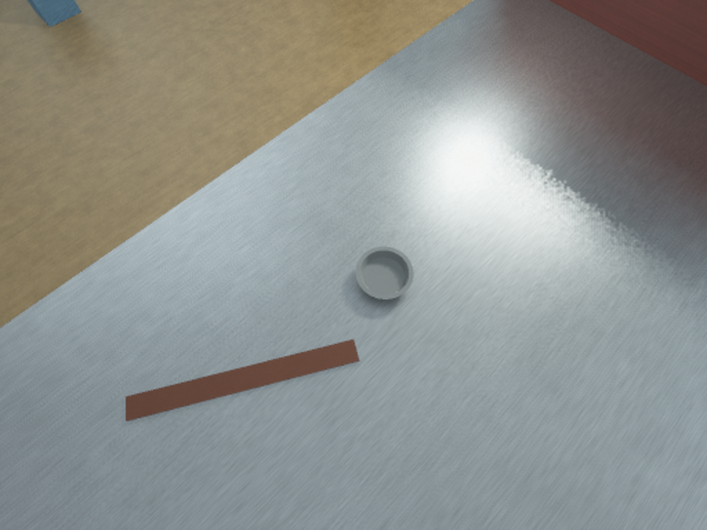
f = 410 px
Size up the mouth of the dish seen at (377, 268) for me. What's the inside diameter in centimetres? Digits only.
5
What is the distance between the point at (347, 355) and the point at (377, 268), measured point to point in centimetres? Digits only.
10
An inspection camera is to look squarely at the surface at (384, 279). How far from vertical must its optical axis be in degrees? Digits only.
0
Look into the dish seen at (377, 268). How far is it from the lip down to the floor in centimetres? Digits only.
1
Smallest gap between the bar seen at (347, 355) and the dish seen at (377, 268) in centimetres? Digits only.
5
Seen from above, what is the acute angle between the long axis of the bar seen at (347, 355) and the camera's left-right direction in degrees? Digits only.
15
